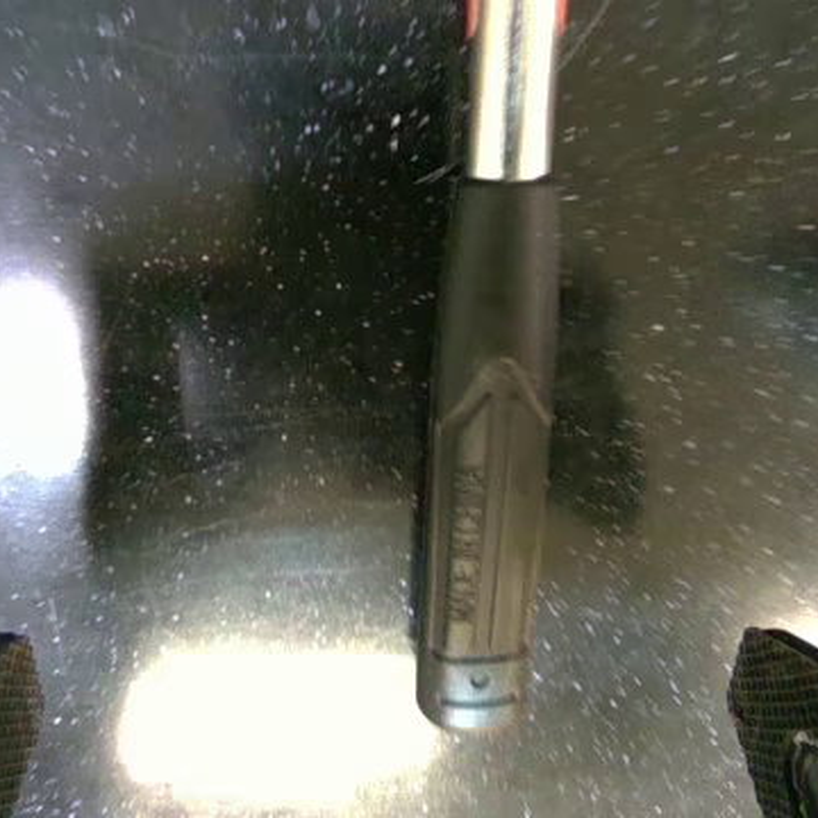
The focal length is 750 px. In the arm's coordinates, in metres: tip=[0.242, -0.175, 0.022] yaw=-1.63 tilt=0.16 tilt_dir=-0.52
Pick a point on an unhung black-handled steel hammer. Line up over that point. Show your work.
Unhung black-handled steel hammer: pixel (485, 455)
Going straight down, the gripper lands at: (383, 581)
Gap right in the picture ≈ 0.012 m
Gap up in the picture ≈ 0.025 m
Picture right, in the arm's axes = (cos(yaw), sin(yaw)) = (cos(-1.63), sin(-1.63)) = (-0.059, -0.998)
Picture up, in the arm's axes = (-sin(yaw), cos(yaw)) = (0.998, -0.059)
Move = gap right × picture right + gap up × picture up = 0.012 × (-0.059, -0.998) + 0.025 × (0.998, -0.059) = (0.024, -0.013) m
New position = tip + move = (0.242, -0.175) + (0.024, -0.013) = (0.266, -0.188) m
Length of the move = √(0.024² + (-0.013)²) = 0.027 m
Lined up before moving (within 0.02 m)? 0.027 ≥ 0.02, so no
